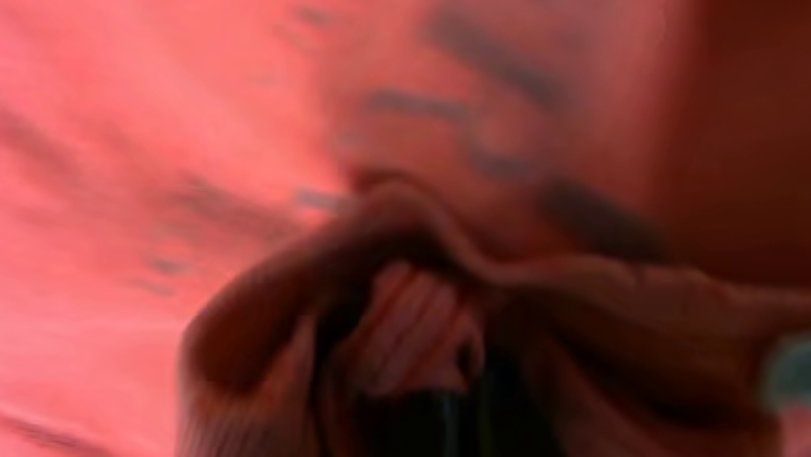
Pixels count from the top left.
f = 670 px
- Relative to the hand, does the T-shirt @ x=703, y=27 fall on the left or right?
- right
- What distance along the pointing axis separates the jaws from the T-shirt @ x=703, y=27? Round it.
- 0.02 metres
